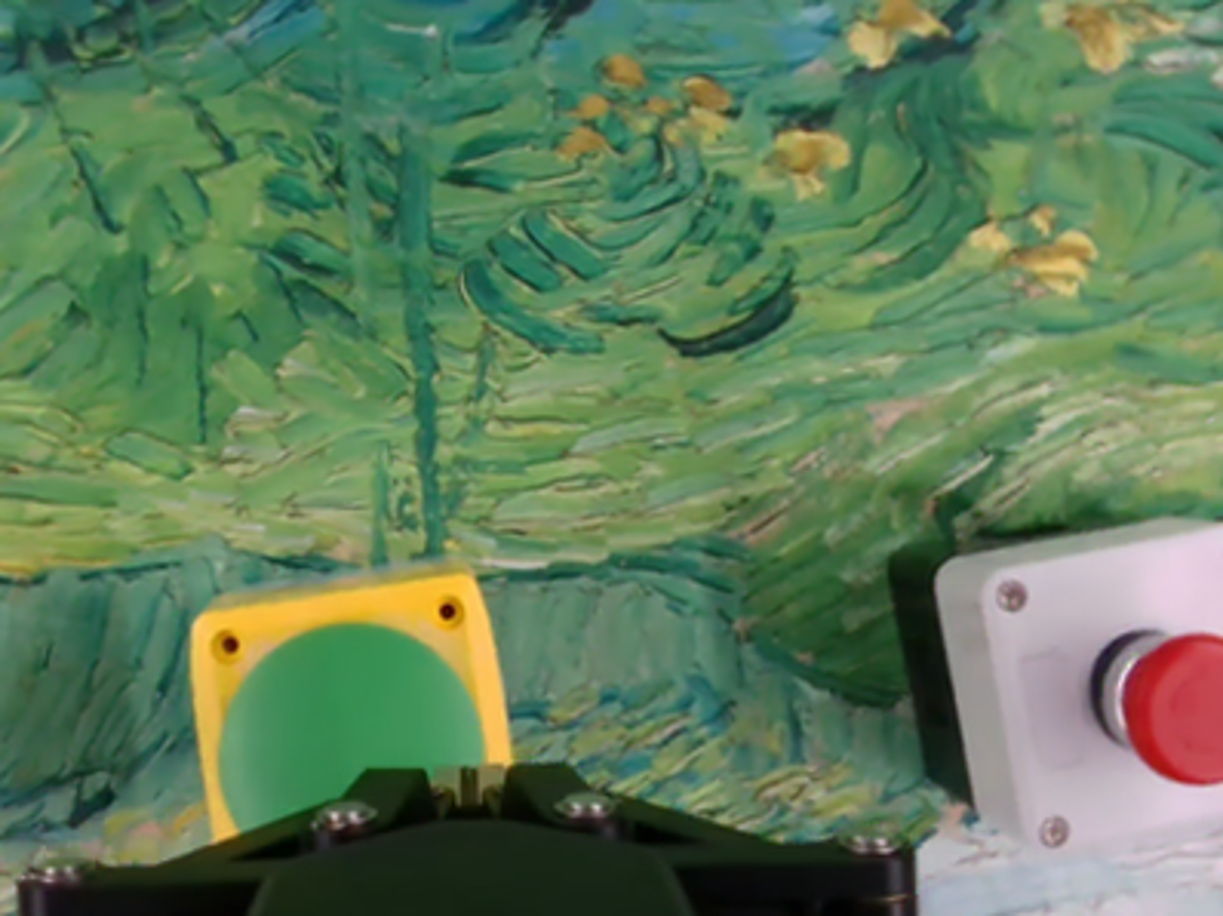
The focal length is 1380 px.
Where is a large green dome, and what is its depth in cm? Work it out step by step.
Location: (351, 699)
Edges: (222, 746), (455, 679)
Size in pixels = √((455 − 222)² + (746 − 679)²) = 242 px
True size ≈ 5.5 cm
Distance = focal length × true size / size in pixels = 1380 × 5.5 / 242 = 31.4 cm
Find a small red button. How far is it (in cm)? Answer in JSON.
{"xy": [1203, 708], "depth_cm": 31.8}
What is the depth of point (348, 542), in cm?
40.1
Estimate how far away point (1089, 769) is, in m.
0.343
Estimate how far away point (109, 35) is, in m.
0.397
